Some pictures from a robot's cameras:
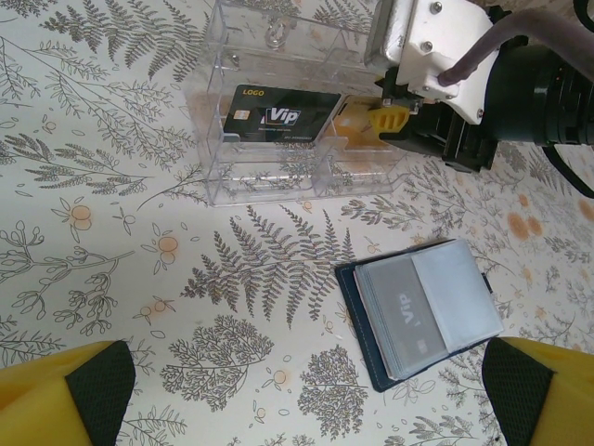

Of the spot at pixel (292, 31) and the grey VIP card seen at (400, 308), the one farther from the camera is the spot at pixel (292, 31).
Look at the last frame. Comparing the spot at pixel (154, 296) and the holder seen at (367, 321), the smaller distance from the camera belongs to the spot at pixel (154, 296).
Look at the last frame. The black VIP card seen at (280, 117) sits 11 inches from the camera.
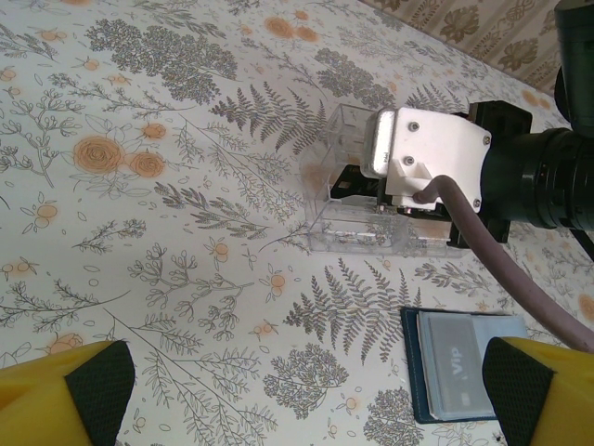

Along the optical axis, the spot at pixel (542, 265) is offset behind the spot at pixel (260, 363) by 7 inches.
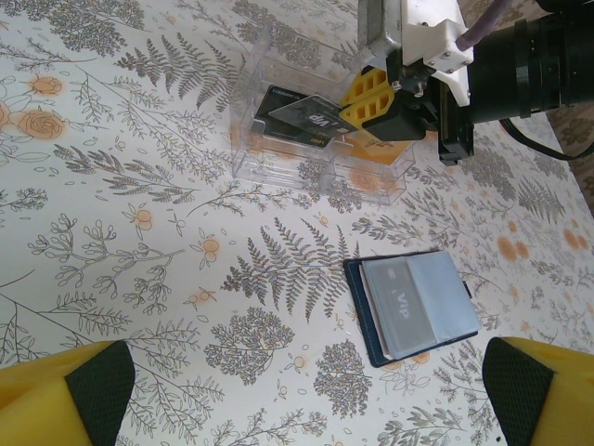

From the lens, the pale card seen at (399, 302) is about 14 inches away.
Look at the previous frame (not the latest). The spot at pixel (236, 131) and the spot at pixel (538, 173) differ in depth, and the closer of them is the spot at pixel (538, 173).
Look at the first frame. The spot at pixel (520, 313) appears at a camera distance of 16 inches.
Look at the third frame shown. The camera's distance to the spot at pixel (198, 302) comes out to 11 inches.
